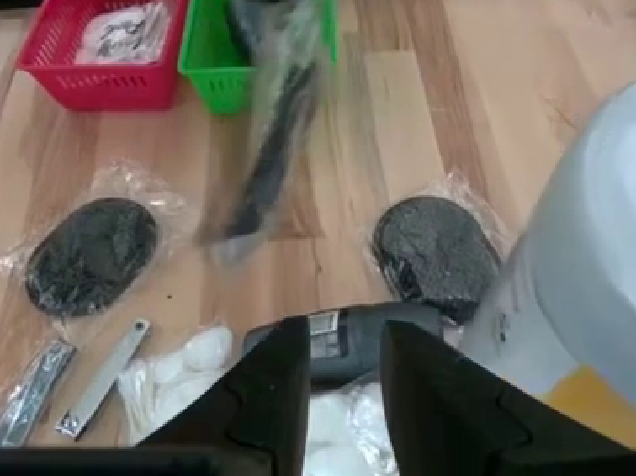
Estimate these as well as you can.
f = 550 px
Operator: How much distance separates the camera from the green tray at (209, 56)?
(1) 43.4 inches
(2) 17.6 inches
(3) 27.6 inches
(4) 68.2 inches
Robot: 2
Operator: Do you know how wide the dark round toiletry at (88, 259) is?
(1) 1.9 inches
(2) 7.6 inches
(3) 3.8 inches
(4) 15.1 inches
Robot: 3
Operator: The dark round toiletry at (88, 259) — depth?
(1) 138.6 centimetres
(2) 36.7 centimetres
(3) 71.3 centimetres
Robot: 2
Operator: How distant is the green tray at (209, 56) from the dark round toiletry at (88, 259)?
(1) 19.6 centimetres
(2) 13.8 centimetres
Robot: 1
